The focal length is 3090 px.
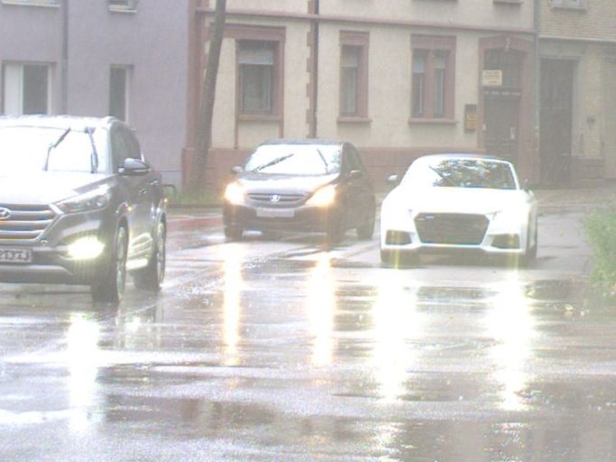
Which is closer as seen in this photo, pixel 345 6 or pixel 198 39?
pixel 198 39

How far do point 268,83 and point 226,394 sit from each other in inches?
2304

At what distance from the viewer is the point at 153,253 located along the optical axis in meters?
27.4

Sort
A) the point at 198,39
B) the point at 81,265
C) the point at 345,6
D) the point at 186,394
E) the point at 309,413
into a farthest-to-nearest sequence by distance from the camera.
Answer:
the point at 345,6 > the point at 198,39 > the point at 81,265 > the point at 186,394 > the point at 309,413

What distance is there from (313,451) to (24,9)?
2129 inches

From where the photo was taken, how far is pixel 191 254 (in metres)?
30.0

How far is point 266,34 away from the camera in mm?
74583

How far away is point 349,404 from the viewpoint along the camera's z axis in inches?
620

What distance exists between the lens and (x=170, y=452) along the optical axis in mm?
13328

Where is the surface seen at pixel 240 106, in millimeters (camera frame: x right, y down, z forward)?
(-1487, -2714, 67865)

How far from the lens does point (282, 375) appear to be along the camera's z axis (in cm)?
1759

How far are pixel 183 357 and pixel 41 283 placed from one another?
25.9 feet

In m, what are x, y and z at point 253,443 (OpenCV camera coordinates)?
(-0.24, 0.94, 13.82)

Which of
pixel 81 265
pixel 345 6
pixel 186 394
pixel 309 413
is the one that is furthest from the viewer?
pixel 345 6

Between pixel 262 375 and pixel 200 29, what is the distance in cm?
5524

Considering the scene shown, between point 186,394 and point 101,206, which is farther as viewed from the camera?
point 101,206

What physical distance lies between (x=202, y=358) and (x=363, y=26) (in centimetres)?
5942

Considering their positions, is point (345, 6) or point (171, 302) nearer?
point (171, 302)

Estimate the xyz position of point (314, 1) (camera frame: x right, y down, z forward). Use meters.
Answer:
(0.15, -5.62, 76.11)

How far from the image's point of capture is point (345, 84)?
7762 cm

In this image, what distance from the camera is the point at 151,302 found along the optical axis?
88.8 feet

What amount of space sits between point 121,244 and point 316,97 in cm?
4976

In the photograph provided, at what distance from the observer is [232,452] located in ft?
44.2
